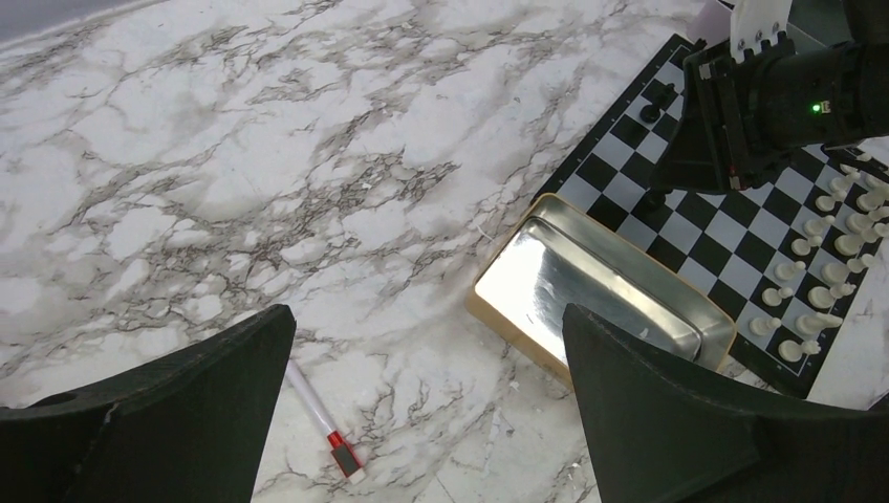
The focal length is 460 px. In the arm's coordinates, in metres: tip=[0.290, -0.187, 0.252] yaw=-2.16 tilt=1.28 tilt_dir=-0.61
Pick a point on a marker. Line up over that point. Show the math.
Marker: at (344, 455)
Where the gripper would land: (417, 396)
Offset right in the picture: about -0.053 m
Offset up in the picture: about -0.043 m
Picture right, in the arm's axes = (cos(yaw), sin(yaw)) = (cos(-2.16), sin(-2.16)) = (-0.556, -0.831)
Picture up, in the arm's axes = (-sin(yaw), cos(yaw)) = (0.831, -0.556)
Move = offset right * picture right + offset up * picture up = -0.053 * (-0.556, -0.831) + (-0.043) * (0.831, -0.556) = (-0.006, 0.068) m
Goal = tip + move = (0.290, -0.187) + (-0.006, 0.068) = (0.284, -0.119) m
Length of the move = sqrt((-0.006)^2 + 0.068^2) = 0.068 m
Lined up before moving (within 0.02 m)? 0.068 >= 0.02, so no
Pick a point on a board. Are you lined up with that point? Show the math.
Board: at (720, 238)
Where the gripper would land: (417, 396)
Offset right in the picture: about 0.278 m
Offset up in the picture: about 0.138 m
Picture right, in the arm's axes = (cos(yaw), sin(yaw)) = (cos(-2.16), sin(-2.16)) = (-0.556, -0.831)
Picture up, in the arm's axes = (-sin(yaw), cos(yaw)) = (0.831, -0.556)
Move = offset right * picture right + offset up * picture up = 0.278 * (-0.556, -0.831) + 0.138 * (0.831, -0.556) = (-0.040, -0.308) m
Goal = tip + move = (0.290, -0.187) + (-0.040, -0.308) = (0.250, -0.495) m
Length of the move = sqrt((-0.040)^2 + (-0.308)^2) = 0.311 m
Lined up (within 0.02 m)? 0.311 >= 0.02, so no
